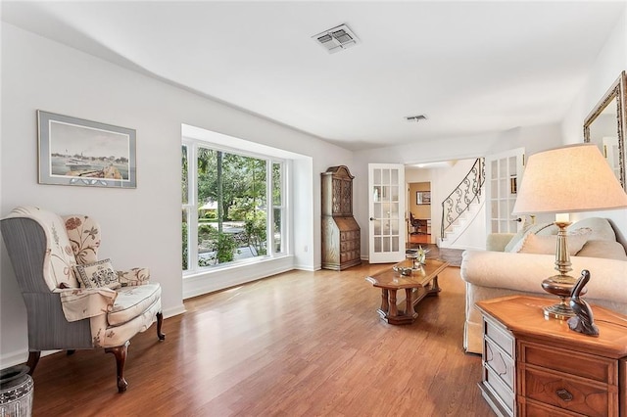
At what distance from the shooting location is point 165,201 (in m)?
3.23

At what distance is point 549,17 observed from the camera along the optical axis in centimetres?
216

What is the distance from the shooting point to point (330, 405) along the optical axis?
1.73 m

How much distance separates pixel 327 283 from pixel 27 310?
11.3 ft

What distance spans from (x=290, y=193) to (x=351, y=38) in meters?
3.72

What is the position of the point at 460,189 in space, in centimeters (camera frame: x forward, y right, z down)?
(954, 467, -61)

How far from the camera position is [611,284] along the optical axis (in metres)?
1.71

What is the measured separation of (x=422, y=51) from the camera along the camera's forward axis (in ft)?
8.52

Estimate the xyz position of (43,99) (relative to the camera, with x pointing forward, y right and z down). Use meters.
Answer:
(2.39, -2.14, -0.87)

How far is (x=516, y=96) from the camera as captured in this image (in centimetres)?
368

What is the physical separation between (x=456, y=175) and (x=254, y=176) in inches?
286

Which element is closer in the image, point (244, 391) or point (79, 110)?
point (244, 391)

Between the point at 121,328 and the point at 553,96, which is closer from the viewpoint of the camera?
the point at 121,328

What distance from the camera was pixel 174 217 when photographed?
131 inches

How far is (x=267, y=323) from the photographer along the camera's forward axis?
300 centimetres

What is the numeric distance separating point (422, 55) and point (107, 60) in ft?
9.32

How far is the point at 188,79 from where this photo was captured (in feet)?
10.2

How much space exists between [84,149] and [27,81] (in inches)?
23.1

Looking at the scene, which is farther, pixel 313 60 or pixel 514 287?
pixel 313 60

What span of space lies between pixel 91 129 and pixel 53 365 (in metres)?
1.91

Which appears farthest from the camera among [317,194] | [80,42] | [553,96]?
[317,194]

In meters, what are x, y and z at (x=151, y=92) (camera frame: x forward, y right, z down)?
(3.10, -1.67, -1.19)

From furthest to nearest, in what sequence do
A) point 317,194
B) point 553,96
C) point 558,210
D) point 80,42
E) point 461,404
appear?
point 317,194
point 553,96
point 80,42
point 461,404
point 558,210
